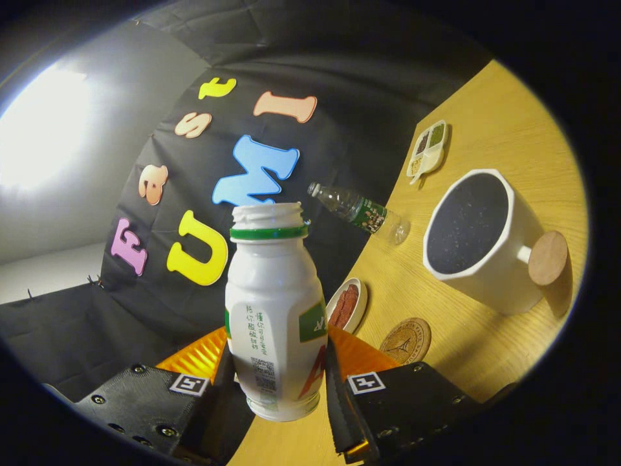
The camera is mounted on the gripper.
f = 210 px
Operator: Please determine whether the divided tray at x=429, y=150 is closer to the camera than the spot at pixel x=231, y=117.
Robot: Yes
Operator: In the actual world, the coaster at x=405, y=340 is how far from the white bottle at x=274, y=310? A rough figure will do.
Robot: Approx. 214 millimetres
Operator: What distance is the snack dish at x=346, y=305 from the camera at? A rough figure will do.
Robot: Approx. 408 millimetres
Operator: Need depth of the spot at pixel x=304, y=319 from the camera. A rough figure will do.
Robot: Approx. 88 millimetres
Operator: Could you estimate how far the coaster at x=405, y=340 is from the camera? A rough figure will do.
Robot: Approx. 208 millimetres
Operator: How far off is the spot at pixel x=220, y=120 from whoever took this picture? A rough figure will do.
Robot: Approx. 724 millimetres
